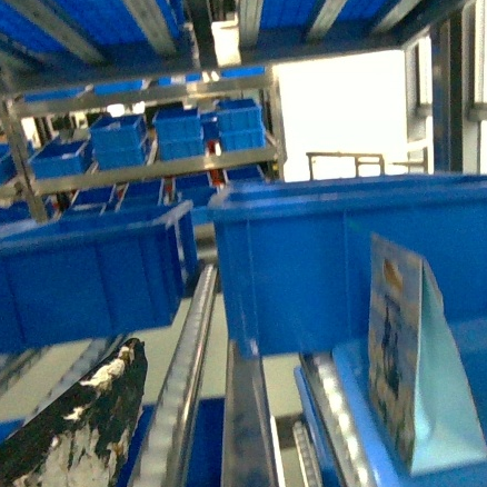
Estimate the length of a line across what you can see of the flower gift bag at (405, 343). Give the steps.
True size ~ 18.2 cm
Edges: (373, 234), (442, 468)
Size in the image = sqrt((442 - 373)**2 + (468 - 234)**2) = 244 px
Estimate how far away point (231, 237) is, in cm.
44.9
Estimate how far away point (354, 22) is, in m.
0.963
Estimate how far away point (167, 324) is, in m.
0.718
